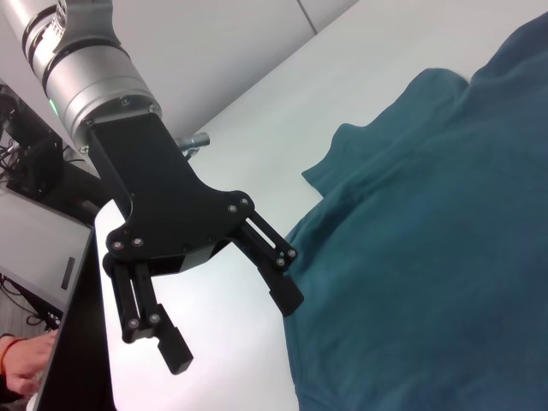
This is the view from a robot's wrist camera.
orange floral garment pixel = no orange floral garment in this image
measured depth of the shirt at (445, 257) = 37.2cm
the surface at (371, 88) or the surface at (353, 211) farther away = the surface at (371, 88)
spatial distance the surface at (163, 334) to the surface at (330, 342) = 18.4cm
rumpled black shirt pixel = rumpled black shirt not visible
